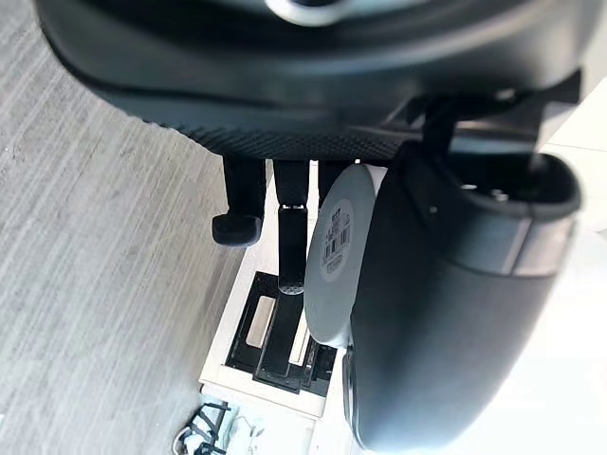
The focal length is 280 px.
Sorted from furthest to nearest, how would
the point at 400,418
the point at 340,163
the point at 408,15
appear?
the point at 340,163 > the point at 400,418 > the point at 408,15

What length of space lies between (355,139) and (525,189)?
0.046 m

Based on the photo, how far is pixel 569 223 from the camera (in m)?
0.042

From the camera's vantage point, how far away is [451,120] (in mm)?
47

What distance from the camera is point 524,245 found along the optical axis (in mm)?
42

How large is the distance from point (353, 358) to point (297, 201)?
96 millimetres

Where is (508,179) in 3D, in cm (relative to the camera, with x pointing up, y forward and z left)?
(1.1, 5.0, -3.3)

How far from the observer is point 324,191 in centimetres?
12.5

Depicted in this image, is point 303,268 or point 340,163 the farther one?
point 303,268

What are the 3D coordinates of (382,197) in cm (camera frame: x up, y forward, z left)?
(1.0, 6.1, -1.4)

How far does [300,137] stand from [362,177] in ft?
0.073

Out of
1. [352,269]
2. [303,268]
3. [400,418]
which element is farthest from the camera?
[303,268]

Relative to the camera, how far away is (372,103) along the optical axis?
0.048 m

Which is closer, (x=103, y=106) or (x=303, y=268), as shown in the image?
(x=303, y=268)

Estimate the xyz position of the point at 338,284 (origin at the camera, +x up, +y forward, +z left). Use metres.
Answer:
(-0.014, 0.091, -0.006)

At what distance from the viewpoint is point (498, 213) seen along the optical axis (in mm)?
41

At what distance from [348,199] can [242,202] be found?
61 millimetres

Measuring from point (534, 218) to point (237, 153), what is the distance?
90 millimetres

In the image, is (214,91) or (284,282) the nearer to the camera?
(214,91)

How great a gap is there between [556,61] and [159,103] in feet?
0.207

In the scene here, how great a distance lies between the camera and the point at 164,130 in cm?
100.9

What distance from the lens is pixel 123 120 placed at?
0.853m

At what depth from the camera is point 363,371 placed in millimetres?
66
